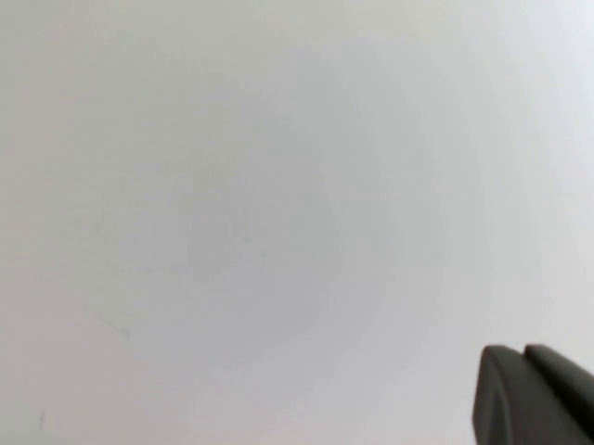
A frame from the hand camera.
Distance of the surface at (264, 108) from the lens? Roughly is fine. Say it as you would aloud.
Answer:
twenty-nine centimetres
In this picture, how far from the camera is the surface at (112, 171)? Roughly is fine. Say it as you would aloud.
Answer:
twenty-nine centimetres
What is the distance between the camera and the surface at (218, 273)? Roughly is fine. Say it as you would aloud.
Answer:
thirty-one centimetres
Estimate the camera's range to the surface at (515, 243). Roughly is fine. Say it as you would aloud.
Answer:
thirty-one centimetres
